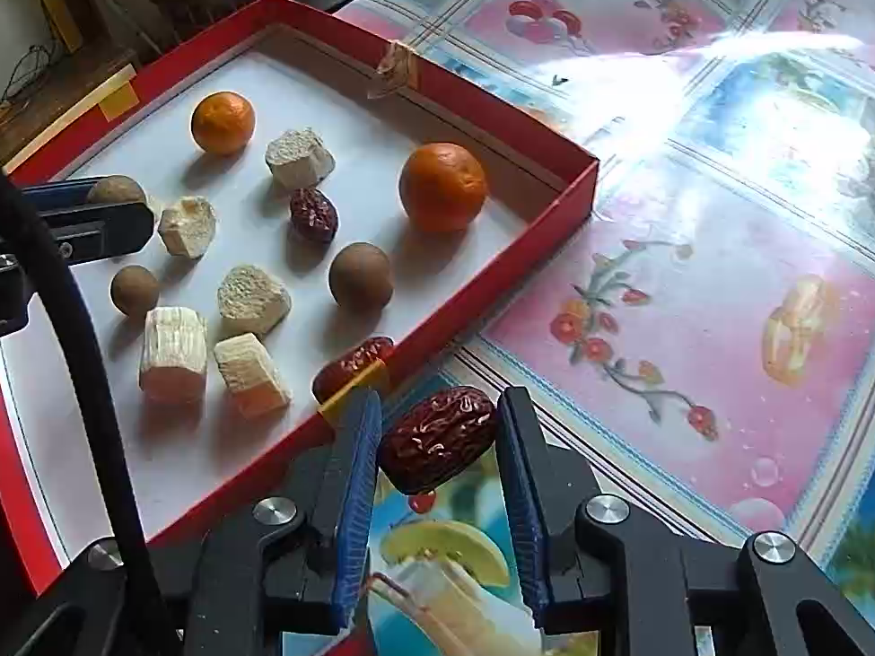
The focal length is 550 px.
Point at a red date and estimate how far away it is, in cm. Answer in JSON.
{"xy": [450, 428], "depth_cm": 11.1}
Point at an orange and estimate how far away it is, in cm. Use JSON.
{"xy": [441, 181], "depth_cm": 20.4}
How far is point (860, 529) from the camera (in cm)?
12.6
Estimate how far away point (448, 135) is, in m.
0.260
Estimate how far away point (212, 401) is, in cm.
19.3
